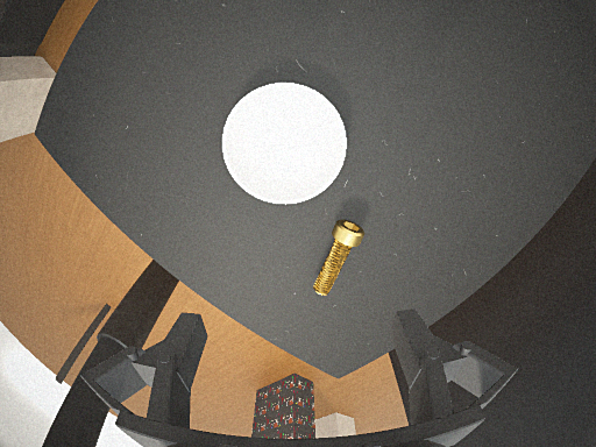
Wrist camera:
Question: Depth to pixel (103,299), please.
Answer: Depth: 1.246 m.

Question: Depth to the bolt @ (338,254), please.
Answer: Depth: 0.252 m.

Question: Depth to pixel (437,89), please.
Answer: Depth: 0.202 m.

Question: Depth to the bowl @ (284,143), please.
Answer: Depth: 0.226 m.

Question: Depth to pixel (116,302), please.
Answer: Depth: 1.244 m.

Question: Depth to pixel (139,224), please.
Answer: Depth: 0.265 m.

